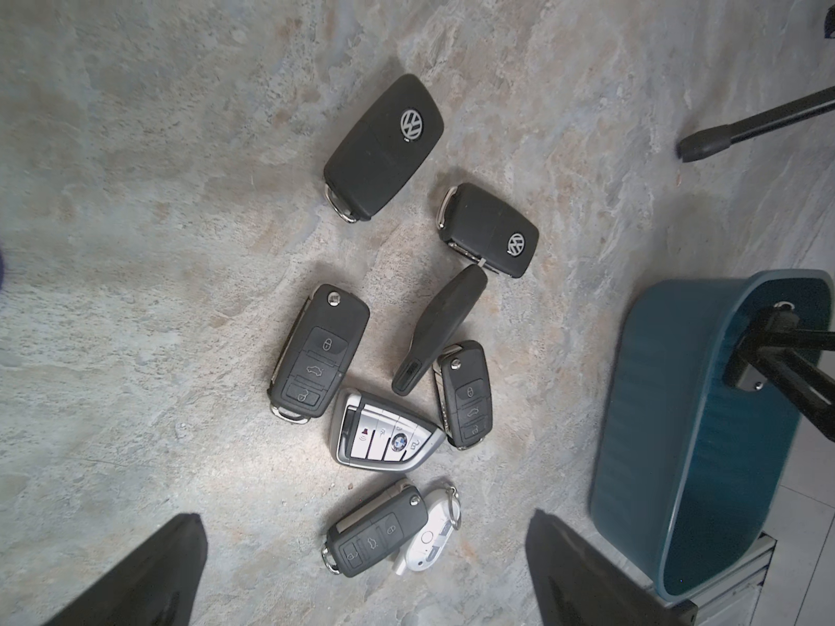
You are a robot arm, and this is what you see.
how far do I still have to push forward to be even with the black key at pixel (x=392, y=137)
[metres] 0.119 m
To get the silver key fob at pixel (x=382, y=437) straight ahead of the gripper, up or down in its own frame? down
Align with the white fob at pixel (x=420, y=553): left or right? right
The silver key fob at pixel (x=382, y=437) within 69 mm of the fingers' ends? nope
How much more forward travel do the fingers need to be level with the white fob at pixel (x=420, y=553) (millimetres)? 82 mm
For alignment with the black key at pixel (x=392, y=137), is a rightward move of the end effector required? yep
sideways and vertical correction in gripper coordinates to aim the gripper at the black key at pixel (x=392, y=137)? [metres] right: 0.011 m; up: 0.088 m
